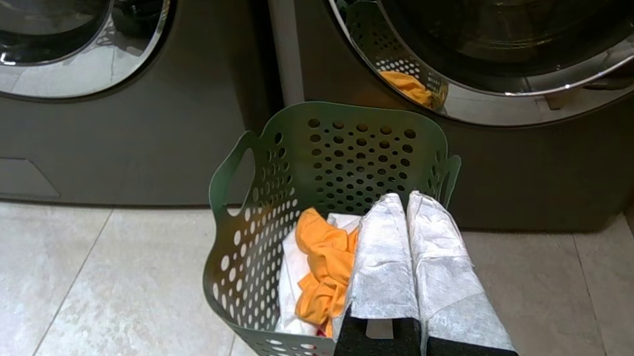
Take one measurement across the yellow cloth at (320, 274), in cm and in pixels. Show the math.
Actual size ~ 16.5 cm
Edges: (313, 323), (328, 224)
Apparent size = sqrt((328 - 313)**2 + (323 - 224)**2) = 100 px
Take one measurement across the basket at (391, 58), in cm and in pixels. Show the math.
Actual size ~ 5.1 cm
Edges: (378, 71), (405, 47)
Apparent size = sqrt((405 - 378)**2 + (71 - 47)**2) = 36 px
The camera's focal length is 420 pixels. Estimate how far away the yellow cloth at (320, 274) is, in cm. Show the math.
Distance from the camera = focal length * actual size / apparent size = 420 * 16.5 / 100 = 69.3 cm
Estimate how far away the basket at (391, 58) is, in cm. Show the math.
Distance from the camera = focal length * actual size / apparent size = 420 * 5.1 / 36 = 59.5 cm
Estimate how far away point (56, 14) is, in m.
0.59
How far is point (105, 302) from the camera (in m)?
0.78
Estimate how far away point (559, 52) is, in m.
0.61
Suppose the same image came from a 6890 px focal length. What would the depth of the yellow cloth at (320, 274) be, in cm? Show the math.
Distance from the camera = focal length * actual size / apparent size = 6890 * 16.5 / 100 = 1136.8 cm
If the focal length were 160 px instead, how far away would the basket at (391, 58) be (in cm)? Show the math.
Distance from the camera = focal length * actual size / apparent size = 160 * 5.1 / 36 = 22.7 cm
